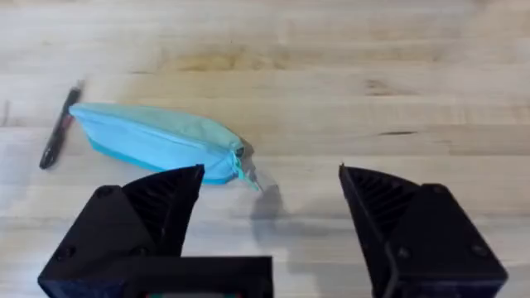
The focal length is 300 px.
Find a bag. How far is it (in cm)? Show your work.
Pixel: (158, 136)
Opposite edges: (72, 115), (239, 160)
Span in pixels = sqrt((239 - 72)^2 + (160 - 115)^2) = 173 px
Real span ≈ 21.8 cm
Distance from the camera = focal length * real span / span in pixels = 300 * 21.8 / 173 = 37.8 cm
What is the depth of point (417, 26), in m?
0.472
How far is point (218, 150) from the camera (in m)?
0.365
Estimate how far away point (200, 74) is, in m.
0.476
